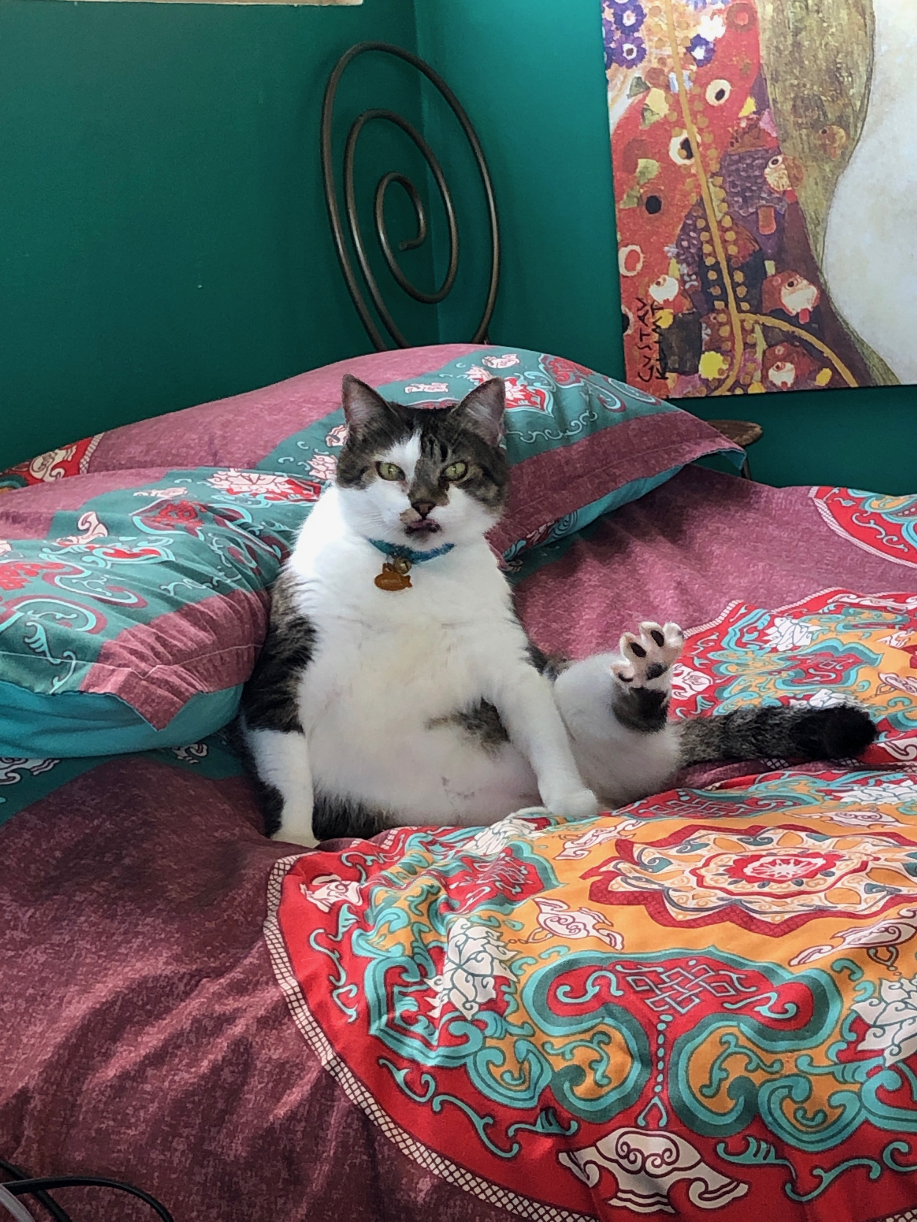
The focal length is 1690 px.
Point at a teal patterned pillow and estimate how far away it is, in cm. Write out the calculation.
Position in the image: (544, 441)
Opposite edges: (273, 449), (739, 449)
Size in pixels = 739 - 273 = 466 px
Actual size ≈ 37.1 cm
Depth = focal length × actual size / size in pixels = 1690 × 37.1 / 466 = 134.5 cm
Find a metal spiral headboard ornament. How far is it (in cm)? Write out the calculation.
Position in the image: (412, 197)
Opposite edges: (371, 43), (407, 346)
Size in pixels = √((407 - 371)² + (346 - 43)²) = 305 px
Actual size ≈ 30.9 cm
Depth = focal length × actual size / size in pixels = 1690 × 30.9 / 305 = 171.2 cm
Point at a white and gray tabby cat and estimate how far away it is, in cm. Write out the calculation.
Position in the image: (457, 660)
Opposite edges: (281, 577), (854, 753)
Size in pixels = √((854 - 281)² + (753 - 577)²) = 599 px
Actual size ≈ 36.8 cm
Depth = focal length × actual size / size in pixels = 1690 × 36.8 / 599 = 103.8 cm
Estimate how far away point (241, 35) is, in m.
1.571
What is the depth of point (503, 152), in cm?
187.9
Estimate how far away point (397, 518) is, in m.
1.027
